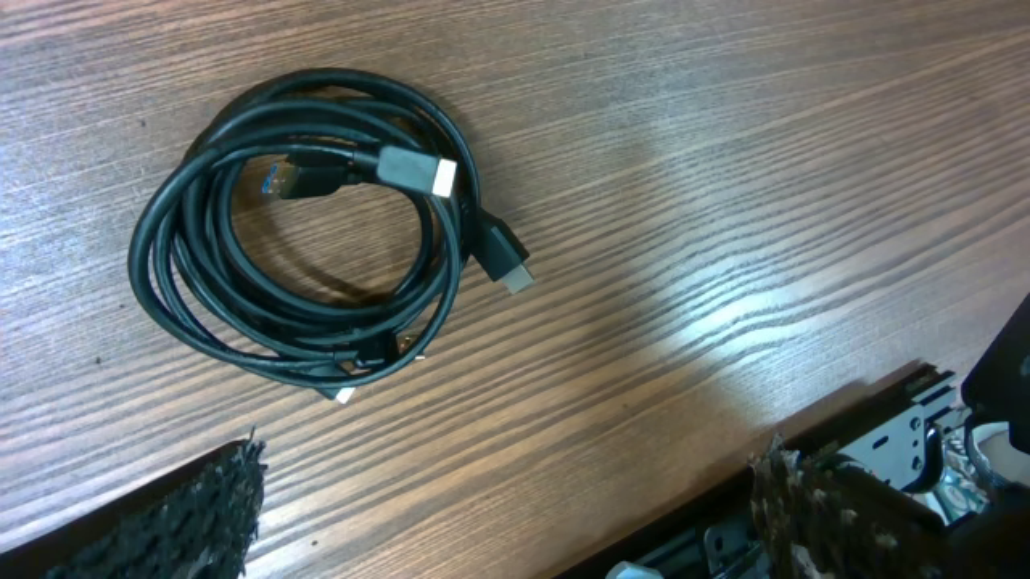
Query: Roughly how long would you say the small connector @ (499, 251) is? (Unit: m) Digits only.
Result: 0.036
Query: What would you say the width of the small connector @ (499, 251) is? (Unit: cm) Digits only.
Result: 2.0
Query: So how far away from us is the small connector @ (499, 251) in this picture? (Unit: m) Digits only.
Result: 0.230
